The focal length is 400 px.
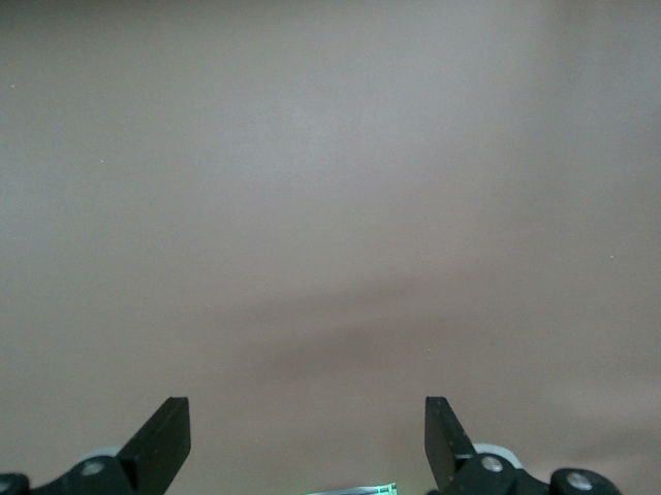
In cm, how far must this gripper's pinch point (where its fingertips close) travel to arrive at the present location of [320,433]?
59.7

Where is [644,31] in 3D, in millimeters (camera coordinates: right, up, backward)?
(469, 333, -601)

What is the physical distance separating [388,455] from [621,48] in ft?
2.497

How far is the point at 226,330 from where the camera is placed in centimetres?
66.9

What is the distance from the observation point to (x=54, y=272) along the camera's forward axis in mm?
650

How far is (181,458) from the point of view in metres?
0.143

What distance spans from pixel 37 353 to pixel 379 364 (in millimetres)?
581

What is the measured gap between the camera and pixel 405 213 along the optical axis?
0.642 metres

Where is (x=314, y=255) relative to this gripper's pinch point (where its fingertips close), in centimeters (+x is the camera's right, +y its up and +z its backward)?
(-2.1, 5.7, -48.7)

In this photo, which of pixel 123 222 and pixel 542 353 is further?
pixel 542 353

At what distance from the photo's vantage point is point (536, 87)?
0.612 meters

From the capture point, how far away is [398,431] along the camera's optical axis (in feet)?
2.307

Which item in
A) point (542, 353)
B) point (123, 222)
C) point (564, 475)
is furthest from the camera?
point (542, 353)

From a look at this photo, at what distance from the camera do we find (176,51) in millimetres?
597

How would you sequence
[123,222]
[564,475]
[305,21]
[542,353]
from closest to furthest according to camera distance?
[564,475], [305,21], [123,222], [542,353]

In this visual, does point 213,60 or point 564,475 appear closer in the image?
point 564,475

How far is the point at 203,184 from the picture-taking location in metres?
0.630

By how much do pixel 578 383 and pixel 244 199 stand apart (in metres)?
0.652

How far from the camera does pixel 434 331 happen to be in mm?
674

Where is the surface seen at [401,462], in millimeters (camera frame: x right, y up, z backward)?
(121, -378, -713)

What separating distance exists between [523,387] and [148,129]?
0.753 m

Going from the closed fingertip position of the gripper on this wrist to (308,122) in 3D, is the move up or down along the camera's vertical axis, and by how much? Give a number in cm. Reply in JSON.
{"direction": "up", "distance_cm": 26.3}

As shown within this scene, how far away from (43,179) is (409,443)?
75.2cm

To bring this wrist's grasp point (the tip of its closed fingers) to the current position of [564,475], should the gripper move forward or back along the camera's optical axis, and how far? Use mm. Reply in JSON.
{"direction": "back", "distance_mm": 69}

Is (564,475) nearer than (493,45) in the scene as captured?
Yes

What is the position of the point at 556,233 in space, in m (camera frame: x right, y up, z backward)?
(0.363, 0.030, -0.649)

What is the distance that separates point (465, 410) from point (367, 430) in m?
0.175
